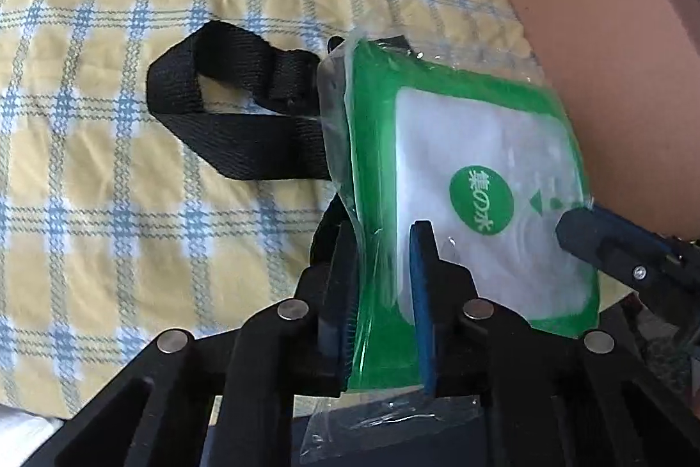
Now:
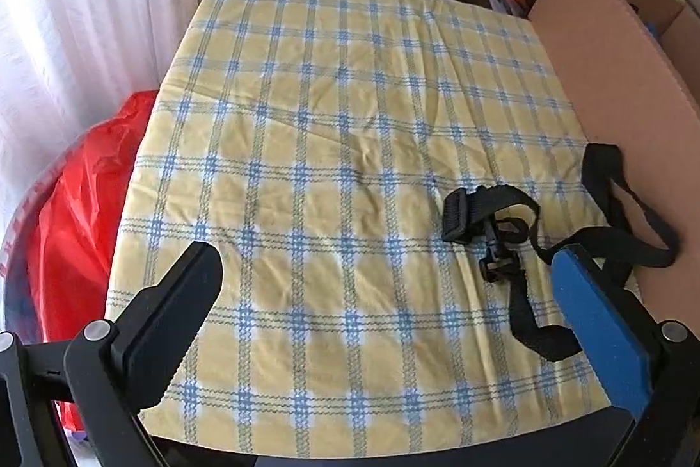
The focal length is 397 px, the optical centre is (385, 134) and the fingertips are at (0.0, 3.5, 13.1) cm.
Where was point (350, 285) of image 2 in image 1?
[193, 168]
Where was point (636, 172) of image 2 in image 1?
[573, 50]
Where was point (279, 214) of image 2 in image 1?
[106, 72]
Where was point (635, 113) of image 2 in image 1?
out of view
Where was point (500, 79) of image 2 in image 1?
out of view
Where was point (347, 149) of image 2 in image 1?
out of view
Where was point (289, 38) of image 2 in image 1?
out of view
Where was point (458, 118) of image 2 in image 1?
out of view
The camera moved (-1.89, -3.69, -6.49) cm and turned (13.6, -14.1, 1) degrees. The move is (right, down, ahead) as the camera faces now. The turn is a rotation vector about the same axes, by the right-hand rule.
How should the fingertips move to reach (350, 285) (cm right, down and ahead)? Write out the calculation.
Match in image 1: (193, 168)
Lens distortion: too large to triangulate
Depth ≈ 21.5 cm
Right of the camera ≈ -2.0 cm
Down from the camera ≈ 8.6 cm
From the fingertips = (right, down, depth) - fingertips = (-2.0, 8.6, 21.5) - (0.0, 3.5, 13.1) = (-2.0, 5.1, 8.4) cm
Would closing now pinch that exact spot? no
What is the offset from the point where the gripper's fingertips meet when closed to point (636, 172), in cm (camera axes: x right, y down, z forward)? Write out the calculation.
Match in image 1: (573, 50)
Lens distortion: too large to triangulate
Depth ≈ 27.8 cm
Right of the camera ≈ 20.7 cm
Down from the camera ≈ 3.1 cm
From the fingertips = (right, down, depth) - fingertips = (20.7, 3.1, 27.8) - (0.0, 3.5, 13.1) = (20.7, -0.4, 14.7) cm
Would closing now pinch that exact spot? no
